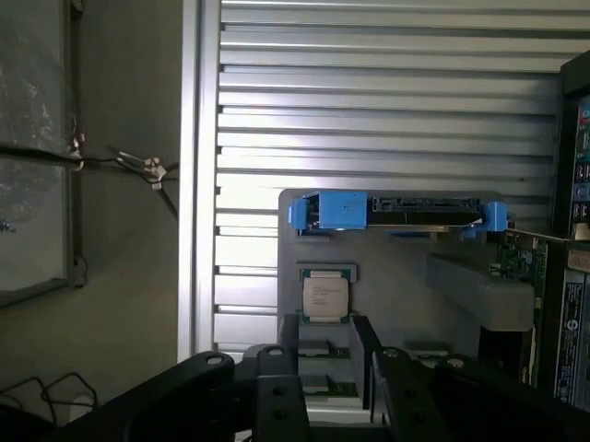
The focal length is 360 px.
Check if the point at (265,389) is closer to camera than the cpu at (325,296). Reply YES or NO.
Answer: YES
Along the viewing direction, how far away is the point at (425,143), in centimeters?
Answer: 35.4 centimeters
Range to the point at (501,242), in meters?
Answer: 0.311 meters
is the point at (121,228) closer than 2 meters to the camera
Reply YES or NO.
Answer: YES
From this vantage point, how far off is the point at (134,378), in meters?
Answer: 1.217 meters
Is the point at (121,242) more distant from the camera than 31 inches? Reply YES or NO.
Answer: YES
